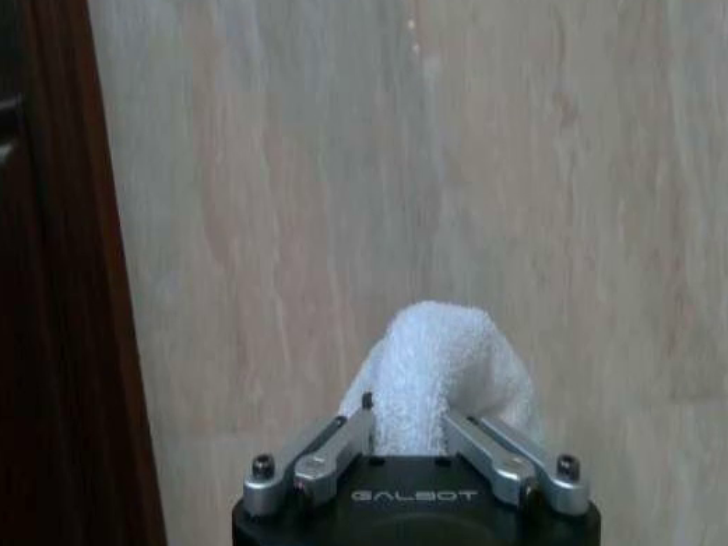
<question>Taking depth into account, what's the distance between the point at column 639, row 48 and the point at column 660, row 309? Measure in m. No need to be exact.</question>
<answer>0.13</answer>
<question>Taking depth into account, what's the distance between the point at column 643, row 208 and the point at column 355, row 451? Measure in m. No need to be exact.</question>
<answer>0.24</answer>
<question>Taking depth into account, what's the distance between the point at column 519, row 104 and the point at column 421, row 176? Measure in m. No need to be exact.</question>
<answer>0.07</answer>
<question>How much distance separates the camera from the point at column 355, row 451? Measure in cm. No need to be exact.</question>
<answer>15</answer>
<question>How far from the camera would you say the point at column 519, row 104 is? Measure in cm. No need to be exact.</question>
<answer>30</answer>
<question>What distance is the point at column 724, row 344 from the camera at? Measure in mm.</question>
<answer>284</answer>
